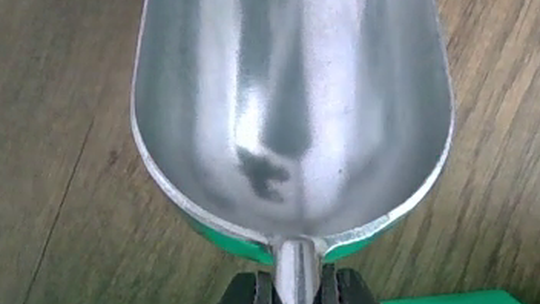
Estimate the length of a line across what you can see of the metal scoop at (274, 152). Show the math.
Actual size ≈ 5.2 cm
Edge pixels: (140, 152), (447, 152)
Size in pixels = 447 - 140 = 307 px
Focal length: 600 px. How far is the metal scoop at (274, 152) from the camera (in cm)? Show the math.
Depth = focal length × actual size / size in pixels = 600 × 5.2 / 307 = 10.2 cm
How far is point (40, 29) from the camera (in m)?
0.263
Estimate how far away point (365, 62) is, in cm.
11.4
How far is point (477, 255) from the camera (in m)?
0.244
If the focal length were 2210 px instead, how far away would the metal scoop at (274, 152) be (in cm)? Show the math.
Depth = focal length × actual size / size in pixels = 2210 × 5.2 / 307 = 37.4 cm
